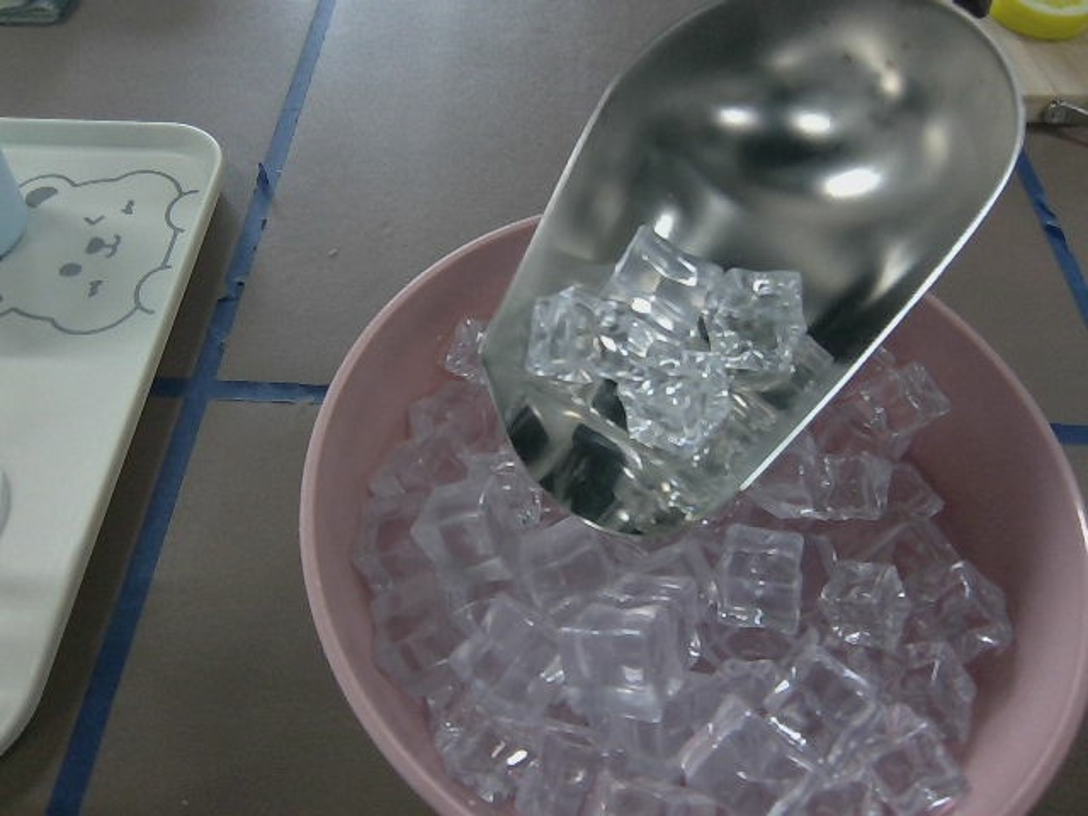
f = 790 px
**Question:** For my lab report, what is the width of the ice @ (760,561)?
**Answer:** 1.0 in.

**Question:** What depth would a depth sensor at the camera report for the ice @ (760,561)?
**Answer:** 9.1 in.

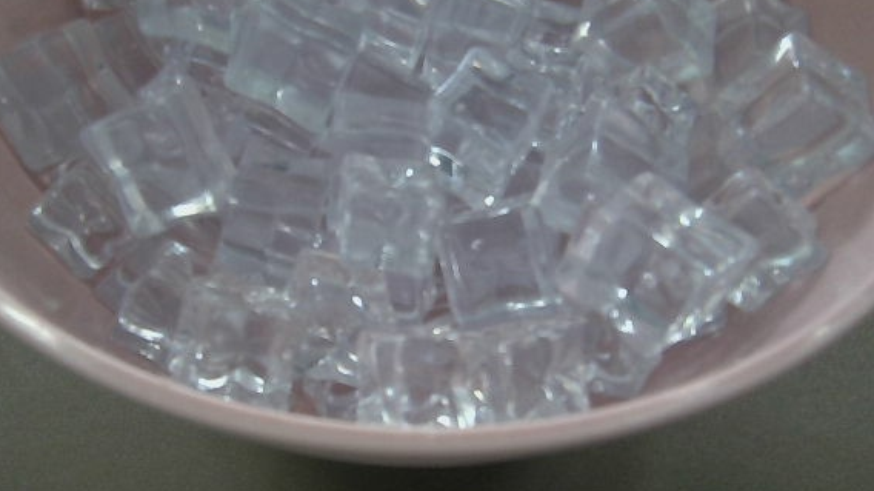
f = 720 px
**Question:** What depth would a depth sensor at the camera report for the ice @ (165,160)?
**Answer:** 6.0 in.

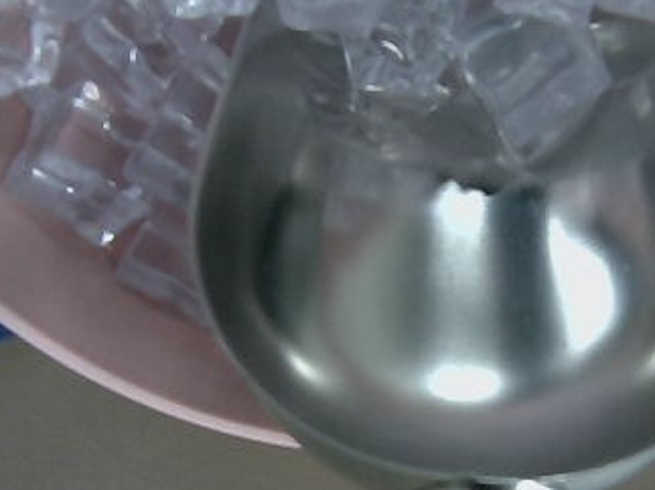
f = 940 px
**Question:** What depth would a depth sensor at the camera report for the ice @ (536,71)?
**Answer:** 6.1 in.

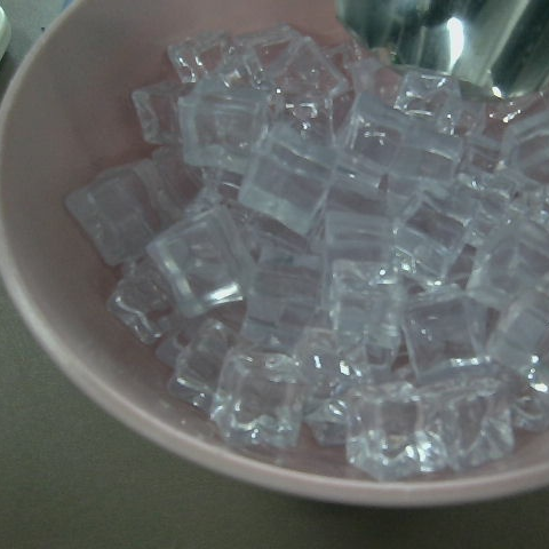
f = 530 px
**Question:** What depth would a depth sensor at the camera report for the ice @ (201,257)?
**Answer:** 6.3 in.

